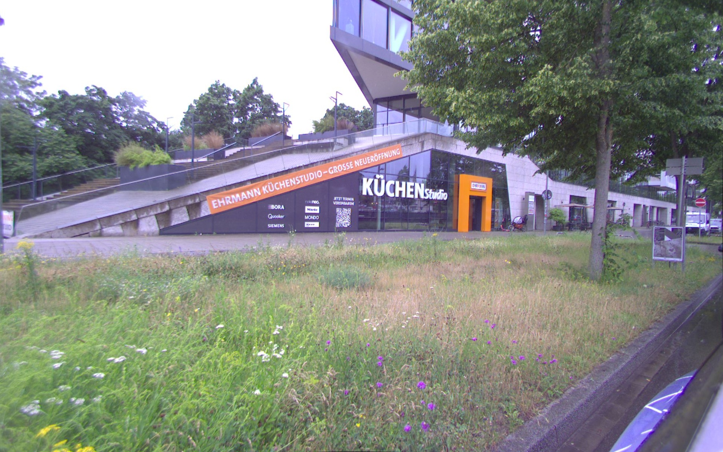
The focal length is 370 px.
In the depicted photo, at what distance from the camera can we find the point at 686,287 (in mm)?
7061

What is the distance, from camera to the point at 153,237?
14.3 metres

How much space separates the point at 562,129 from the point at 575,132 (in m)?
0.30

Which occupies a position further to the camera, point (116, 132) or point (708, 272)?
point (116, 132)

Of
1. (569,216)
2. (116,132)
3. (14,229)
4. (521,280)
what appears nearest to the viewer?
(521,280)

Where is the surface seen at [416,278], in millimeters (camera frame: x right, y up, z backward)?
(1073, -983, -6695)

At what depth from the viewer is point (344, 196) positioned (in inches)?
808

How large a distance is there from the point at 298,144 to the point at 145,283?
20.8 metres

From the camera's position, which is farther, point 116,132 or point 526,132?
point 116,132

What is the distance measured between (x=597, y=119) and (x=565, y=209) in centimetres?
3721

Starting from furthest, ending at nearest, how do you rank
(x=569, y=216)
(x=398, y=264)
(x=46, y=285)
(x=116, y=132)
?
(x=569, y=216)
(x=116, y=132)
(x=398, y=264)
(x=46, y=285)

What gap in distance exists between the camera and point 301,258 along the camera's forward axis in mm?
8463

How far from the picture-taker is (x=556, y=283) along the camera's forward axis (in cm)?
646

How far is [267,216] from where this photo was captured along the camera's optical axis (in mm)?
17821

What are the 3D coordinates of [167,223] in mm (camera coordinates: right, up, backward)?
(-7705, -87, -15204)

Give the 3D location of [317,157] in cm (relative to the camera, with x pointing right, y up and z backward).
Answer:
(-220, 345, -2081)

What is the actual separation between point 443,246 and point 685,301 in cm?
652

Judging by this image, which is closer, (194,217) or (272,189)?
(194,217)

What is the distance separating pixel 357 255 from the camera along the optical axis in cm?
855

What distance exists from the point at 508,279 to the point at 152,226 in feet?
44.4

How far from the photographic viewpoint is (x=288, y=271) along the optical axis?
726 cm

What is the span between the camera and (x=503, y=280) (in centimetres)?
670

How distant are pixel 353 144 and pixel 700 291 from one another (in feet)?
54.1
